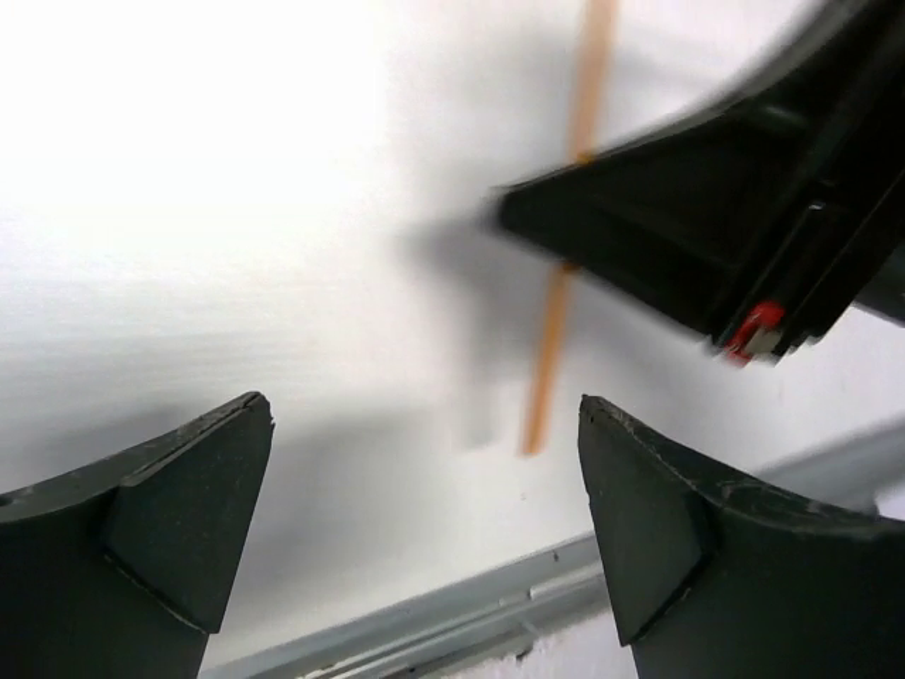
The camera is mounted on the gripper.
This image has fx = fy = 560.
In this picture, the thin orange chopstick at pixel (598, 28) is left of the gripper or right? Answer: With the gripper as reference, the thin orange chopstick at pixel (598, 28) sits to the right.
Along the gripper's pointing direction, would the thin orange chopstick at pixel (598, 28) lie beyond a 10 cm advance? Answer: yes
